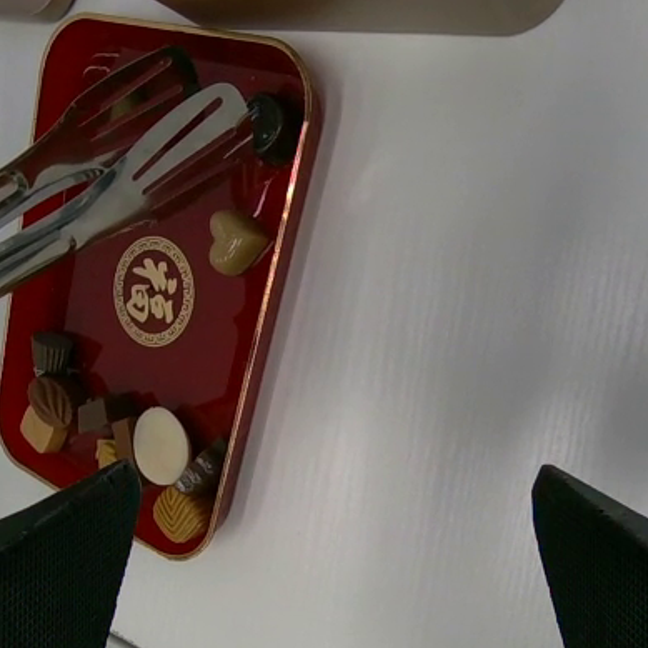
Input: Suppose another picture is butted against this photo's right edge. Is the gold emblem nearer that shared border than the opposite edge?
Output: No.
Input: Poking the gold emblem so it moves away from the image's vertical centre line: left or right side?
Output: Right.
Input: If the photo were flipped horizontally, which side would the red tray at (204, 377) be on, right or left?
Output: Right.
